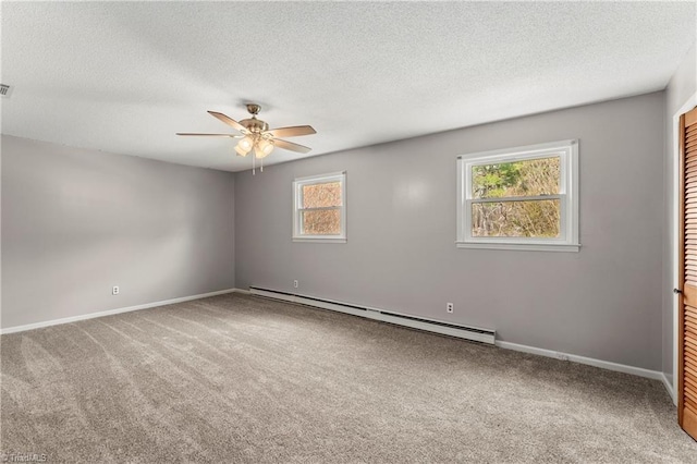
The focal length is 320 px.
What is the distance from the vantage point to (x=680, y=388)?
209cm

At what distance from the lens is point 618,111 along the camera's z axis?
2.87 meters

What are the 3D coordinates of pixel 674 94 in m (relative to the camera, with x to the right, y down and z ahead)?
(2.48, -1.05, 2.42)

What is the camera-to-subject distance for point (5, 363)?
3006 mm

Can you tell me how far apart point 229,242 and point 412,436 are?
5437 millimetres

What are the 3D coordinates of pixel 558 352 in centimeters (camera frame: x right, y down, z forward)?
(207, 119, 314)

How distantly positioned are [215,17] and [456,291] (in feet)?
11.3

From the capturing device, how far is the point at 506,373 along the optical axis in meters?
2.82

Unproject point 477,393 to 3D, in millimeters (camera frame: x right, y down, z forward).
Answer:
(997, 1250, 2461)

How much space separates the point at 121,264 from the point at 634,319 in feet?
21.2

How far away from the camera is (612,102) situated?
2.90 meters

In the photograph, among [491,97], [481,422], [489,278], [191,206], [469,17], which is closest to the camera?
[469,17]

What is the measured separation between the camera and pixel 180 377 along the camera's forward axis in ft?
8.91

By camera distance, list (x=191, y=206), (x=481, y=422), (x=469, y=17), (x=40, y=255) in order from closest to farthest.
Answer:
(x=469, y=17) → (x=481, y=422) → (x=40, y=255) → (x=191, y=206)

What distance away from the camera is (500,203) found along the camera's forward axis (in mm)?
3588

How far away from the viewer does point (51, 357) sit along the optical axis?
3143 mm

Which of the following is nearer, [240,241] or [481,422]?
[481,422]

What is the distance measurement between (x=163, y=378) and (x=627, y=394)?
3715mm

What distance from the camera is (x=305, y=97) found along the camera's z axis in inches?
113

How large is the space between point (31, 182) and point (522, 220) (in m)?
6.08

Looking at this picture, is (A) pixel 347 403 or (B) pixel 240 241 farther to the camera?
(B) pixel 240 241

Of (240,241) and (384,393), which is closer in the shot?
(384,393)

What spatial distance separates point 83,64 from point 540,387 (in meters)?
4.22
